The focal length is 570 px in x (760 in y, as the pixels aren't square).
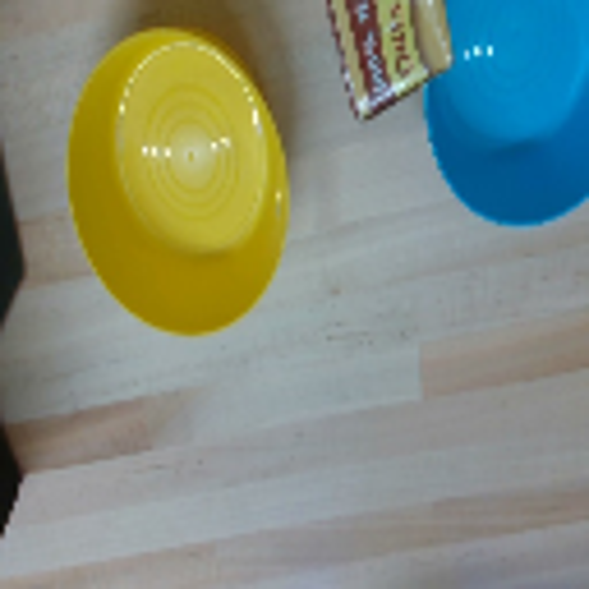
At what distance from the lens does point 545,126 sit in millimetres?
368

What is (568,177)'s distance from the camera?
13.90 inches

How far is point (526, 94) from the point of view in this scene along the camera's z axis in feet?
1.210

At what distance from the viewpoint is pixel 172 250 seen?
0.381m

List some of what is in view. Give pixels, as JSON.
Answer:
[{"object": "yellow bowl", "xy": [181, 181]}, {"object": "blue bowl", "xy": [517, 126]}, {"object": "nutrition bar", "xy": [388, 52]}]

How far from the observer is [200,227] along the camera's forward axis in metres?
0.382

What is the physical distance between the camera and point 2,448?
1.416ft

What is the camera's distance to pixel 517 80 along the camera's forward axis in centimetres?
36.7
